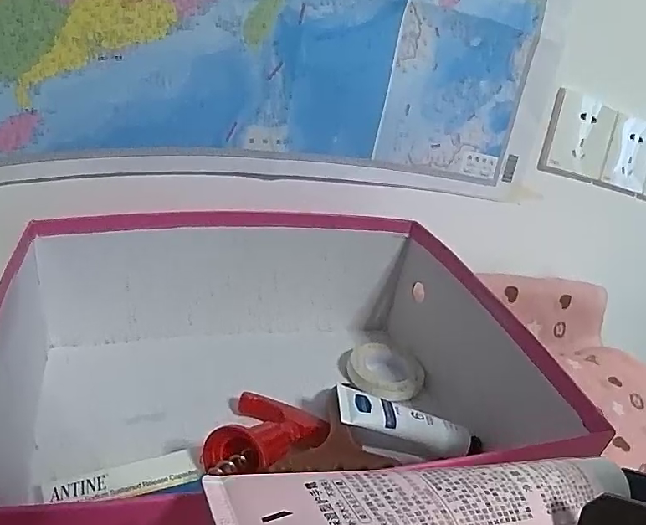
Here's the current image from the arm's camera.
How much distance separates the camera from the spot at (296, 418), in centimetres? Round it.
31 cm
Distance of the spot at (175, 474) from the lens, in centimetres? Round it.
24 cm
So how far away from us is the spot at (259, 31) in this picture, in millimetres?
351 mm
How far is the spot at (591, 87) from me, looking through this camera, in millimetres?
453 mm
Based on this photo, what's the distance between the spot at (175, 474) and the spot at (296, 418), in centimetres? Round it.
9 cm
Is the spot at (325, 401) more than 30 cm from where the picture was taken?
Yes
